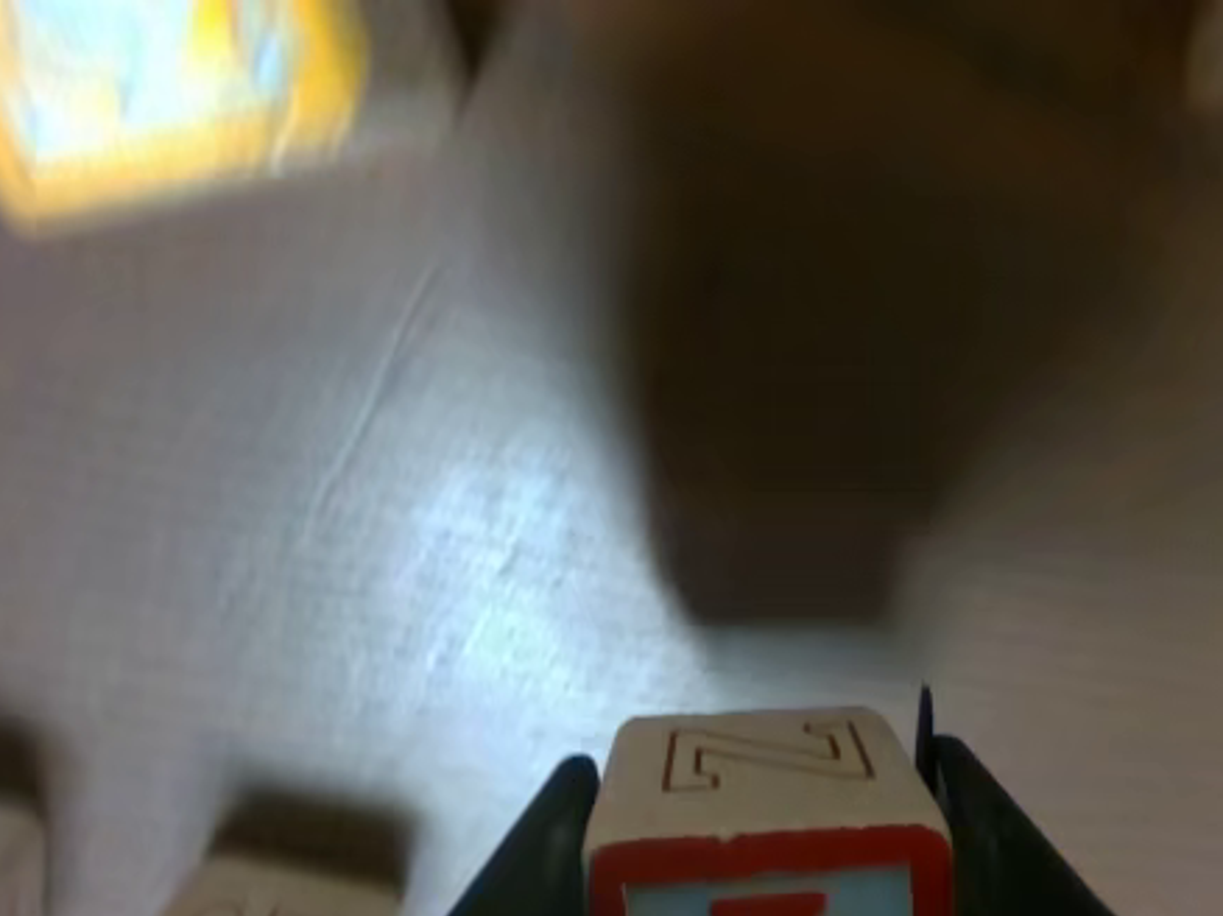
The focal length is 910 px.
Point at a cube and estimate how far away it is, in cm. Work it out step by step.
Location: (766, 841)
Endpoints: (587, 857), (950, 857)
Apparent span = 950 - 587 = 363 px
Physical span ≈ 2.9 cm
Distance = focal length · physical span / apparent span = 910 · 2.9 / 363 = 7.3 cm
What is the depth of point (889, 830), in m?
0.071
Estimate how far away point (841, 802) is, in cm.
7.6
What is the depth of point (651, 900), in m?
0.070
